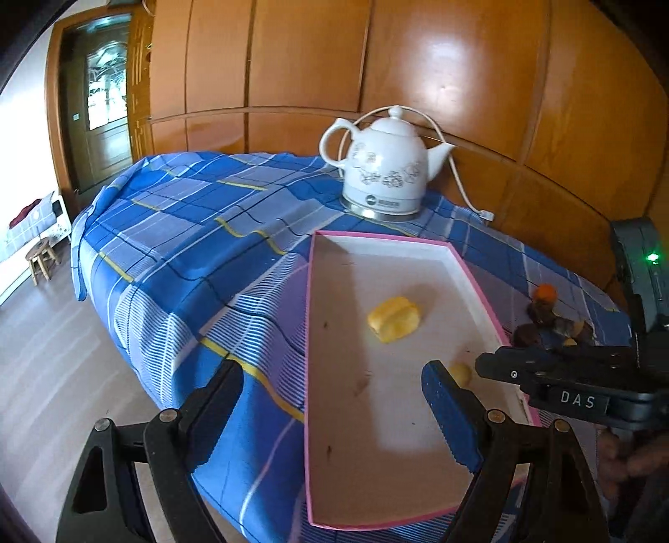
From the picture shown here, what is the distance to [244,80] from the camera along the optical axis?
554 mm

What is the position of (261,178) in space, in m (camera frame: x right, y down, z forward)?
(-0.164, -0.261, 0.535)

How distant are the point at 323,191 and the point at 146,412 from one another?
32.46 inches

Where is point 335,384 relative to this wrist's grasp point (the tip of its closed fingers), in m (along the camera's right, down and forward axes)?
(0.002, 0.039, 0.065)

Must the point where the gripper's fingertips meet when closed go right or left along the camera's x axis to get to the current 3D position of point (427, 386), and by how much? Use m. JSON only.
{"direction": "right", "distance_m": 0.043}

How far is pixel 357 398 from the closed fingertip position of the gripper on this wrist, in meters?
0.078

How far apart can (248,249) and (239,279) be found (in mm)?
46

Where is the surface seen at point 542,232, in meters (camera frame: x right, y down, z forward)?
(0.486, -0.136, 0.436)

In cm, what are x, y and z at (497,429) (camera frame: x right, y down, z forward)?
(5.3, 4.4, 6.1)

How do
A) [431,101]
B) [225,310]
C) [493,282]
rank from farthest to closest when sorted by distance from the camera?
[431,101], [493,282], [225,310]

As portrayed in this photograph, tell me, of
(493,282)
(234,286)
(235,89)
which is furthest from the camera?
(235,89)

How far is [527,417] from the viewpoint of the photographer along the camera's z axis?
0.501 feet

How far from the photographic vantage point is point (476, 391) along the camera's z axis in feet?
0.635

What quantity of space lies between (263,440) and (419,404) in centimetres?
12.3

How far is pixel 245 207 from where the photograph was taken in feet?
1.264

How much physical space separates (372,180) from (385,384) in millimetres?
313

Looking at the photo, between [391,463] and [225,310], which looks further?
[225,310]

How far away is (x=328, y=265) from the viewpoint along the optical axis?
30.7 centimetres

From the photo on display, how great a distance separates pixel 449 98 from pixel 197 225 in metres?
0.554

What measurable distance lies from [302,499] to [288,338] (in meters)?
0.134

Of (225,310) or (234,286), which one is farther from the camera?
(234,286)

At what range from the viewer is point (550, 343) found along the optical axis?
0.251 metres

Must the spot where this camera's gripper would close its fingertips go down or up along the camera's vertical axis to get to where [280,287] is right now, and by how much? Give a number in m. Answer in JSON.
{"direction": "up", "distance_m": 0.039}

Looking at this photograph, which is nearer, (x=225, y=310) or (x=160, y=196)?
(x=225, y=310)

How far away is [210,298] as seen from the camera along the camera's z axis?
0.239m

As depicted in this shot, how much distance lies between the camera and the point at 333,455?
15.3 centimetres

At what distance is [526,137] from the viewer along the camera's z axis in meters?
0.346
